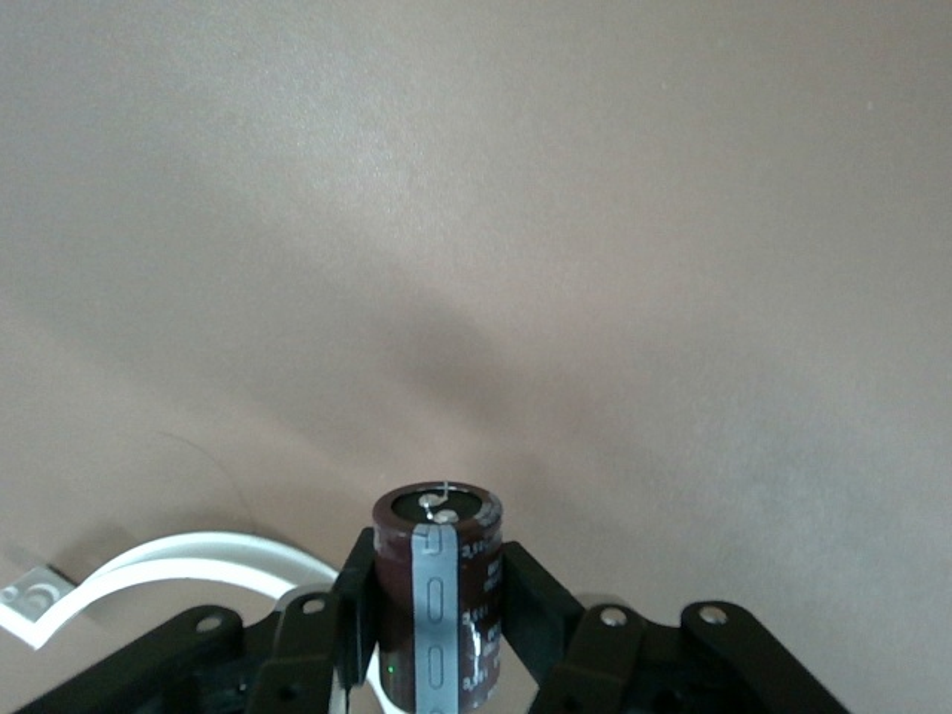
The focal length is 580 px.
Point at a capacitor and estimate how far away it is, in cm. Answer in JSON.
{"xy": [438, 536], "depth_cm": 12.3}
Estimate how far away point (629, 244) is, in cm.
20.5
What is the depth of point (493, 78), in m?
0.199
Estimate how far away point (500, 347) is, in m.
0.213
